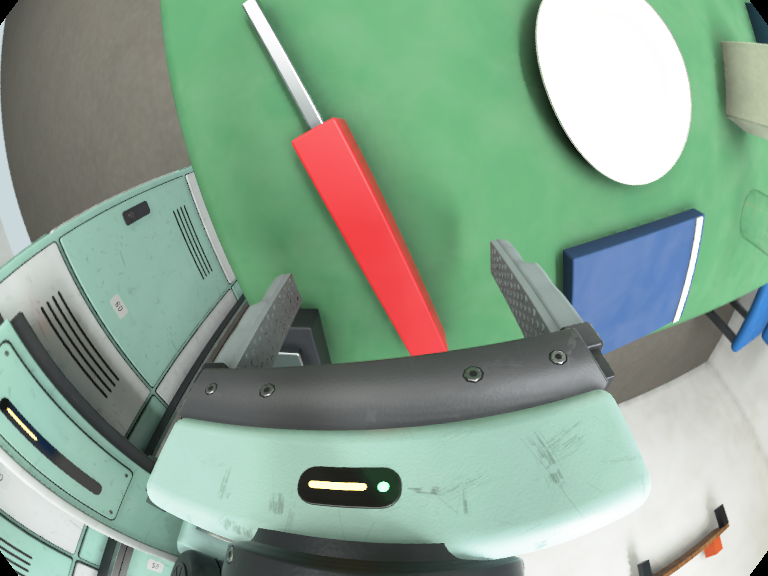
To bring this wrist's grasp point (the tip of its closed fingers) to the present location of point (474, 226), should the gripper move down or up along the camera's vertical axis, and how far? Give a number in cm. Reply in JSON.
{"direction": "up", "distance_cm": 3.3}

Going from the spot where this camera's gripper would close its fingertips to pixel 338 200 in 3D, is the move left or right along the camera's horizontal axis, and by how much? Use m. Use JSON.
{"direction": "left", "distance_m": 0.028}

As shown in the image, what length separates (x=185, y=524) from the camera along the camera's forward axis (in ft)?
0.602

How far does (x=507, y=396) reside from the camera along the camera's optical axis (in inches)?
1.97

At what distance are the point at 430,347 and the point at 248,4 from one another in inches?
10.48

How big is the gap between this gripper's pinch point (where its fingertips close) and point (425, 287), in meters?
0.061

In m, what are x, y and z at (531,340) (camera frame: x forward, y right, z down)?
(0.061, 0.036, 0.013)

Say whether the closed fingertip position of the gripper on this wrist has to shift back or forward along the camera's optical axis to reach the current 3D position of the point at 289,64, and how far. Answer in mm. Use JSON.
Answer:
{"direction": "back", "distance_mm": 37}

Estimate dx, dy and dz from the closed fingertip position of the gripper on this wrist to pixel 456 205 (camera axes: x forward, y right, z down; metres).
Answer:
(0.021, 0.044, -0.045)

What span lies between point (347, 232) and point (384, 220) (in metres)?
0.022

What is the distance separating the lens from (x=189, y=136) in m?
0.148

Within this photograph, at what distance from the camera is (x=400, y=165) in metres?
0.162

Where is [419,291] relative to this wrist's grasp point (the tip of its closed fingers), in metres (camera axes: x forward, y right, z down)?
(0.025, 0.019, 0.011)

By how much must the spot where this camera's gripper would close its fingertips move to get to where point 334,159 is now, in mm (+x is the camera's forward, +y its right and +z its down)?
(-17, -29, -59)

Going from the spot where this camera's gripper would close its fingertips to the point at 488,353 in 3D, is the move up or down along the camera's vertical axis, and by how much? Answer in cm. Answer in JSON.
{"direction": "down", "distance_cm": 2.4}

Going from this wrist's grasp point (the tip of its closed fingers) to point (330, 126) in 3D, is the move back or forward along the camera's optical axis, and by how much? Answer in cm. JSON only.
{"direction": "back", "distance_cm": 2.7}

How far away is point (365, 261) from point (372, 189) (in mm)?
44

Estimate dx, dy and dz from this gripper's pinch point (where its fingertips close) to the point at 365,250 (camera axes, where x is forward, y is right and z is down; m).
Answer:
(0.011, -0.014, -0.013)

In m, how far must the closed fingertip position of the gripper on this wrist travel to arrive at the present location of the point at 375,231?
0.025

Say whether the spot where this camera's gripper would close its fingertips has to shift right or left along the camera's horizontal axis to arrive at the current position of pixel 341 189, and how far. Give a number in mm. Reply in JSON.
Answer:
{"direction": "left", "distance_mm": 26}
